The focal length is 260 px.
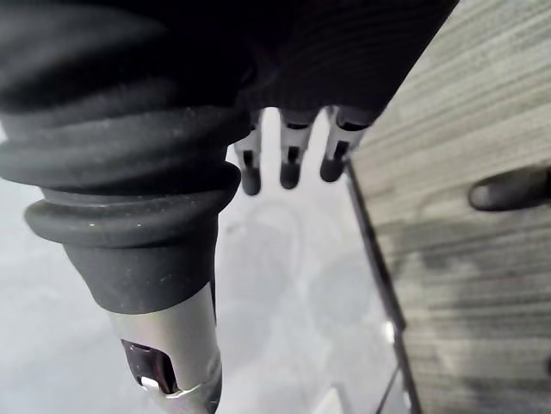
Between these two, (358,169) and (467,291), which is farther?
(358,169)

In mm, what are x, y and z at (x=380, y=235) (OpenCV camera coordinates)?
(271, 44, 616)

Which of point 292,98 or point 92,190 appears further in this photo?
point 292,98

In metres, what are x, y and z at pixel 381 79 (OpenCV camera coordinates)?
(0.033, -0.039, 0.073)

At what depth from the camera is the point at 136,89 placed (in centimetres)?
4.3

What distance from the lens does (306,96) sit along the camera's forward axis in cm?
7.5

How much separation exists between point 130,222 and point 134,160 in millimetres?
11

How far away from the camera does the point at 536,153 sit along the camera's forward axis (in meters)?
0.439

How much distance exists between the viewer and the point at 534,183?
17.32 inches

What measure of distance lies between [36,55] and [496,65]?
676 mm

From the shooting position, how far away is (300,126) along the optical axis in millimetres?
114

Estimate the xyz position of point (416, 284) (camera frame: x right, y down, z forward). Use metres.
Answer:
(0.331, 0.148, 0.572)

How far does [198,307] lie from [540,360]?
69.0 cm

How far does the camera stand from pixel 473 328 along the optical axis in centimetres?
51.5

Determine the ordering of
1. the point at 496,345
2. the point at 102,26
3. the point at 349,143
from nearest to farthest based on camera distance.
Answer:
1. the point at 102,26
2. the point at 349,143
3. the point at 496,345

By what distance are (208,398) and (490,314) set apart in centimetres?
63.0

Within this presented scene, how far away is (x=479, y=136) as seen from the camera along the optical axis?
0.488m

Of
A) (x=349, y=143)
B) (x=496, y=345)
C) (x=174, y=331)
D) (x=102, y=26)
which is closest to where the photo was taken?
(x=102, y=26)

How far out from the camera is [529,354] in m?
0.462

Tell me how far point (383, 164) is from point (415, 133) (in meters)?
0.088

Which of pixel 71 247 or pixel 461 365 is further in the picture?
pixel 461 365

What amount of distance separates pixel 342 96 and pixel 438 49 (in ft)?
2.064

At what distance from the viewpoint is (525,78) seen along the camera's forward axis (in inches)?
17.37
